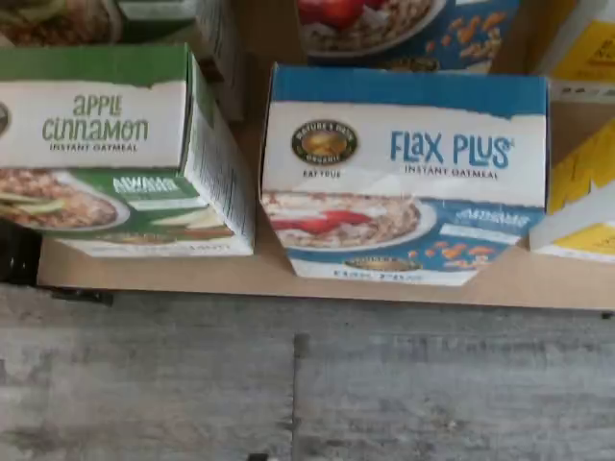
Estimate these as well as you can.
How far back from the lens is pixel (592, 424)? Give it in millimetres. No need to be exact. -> 491 mm
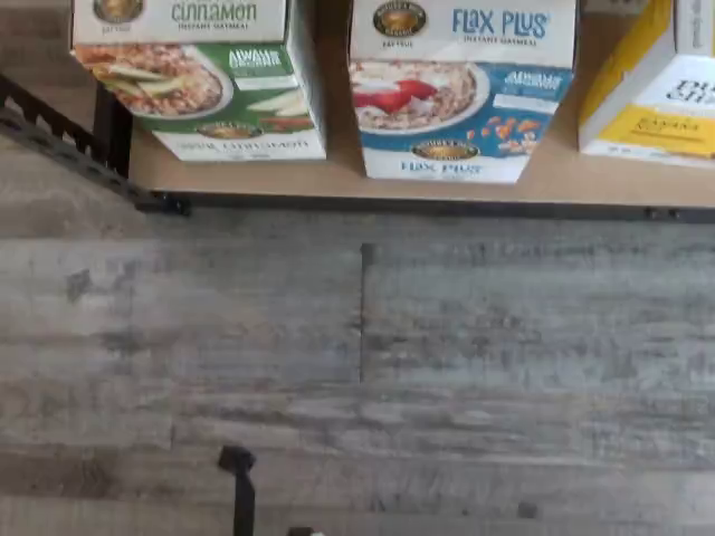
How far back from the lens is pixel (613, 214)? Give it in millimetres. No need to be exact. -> 607 mm
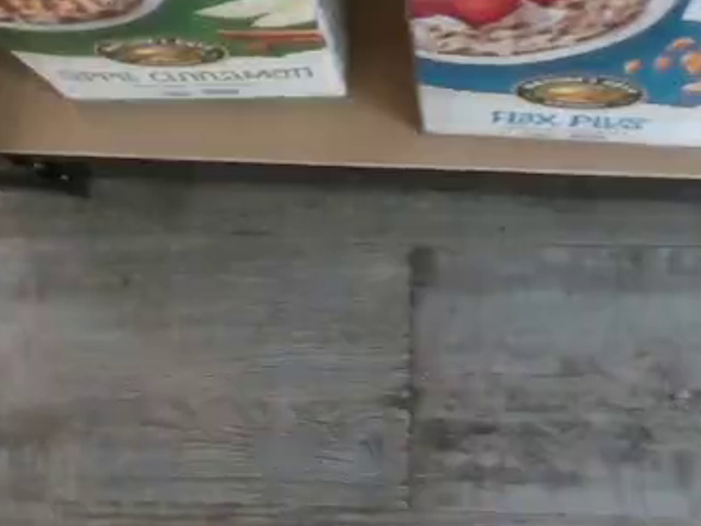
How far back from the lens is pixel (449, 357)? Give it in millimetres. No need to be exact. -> 576 mm
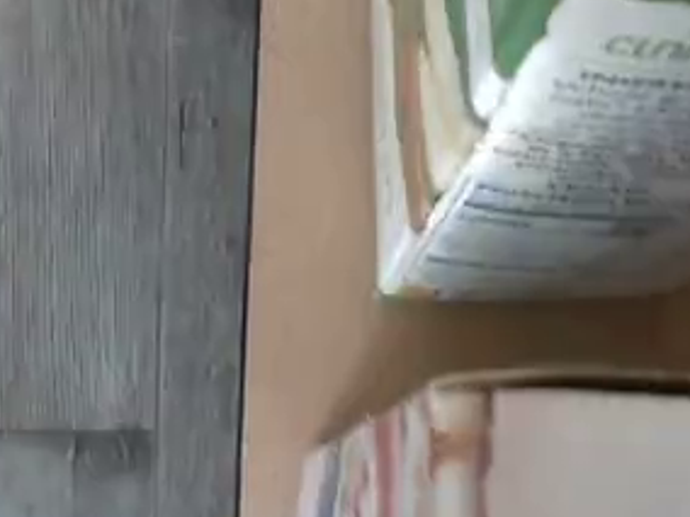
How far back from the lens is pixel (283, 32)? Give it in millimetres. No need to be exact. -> 339 mm
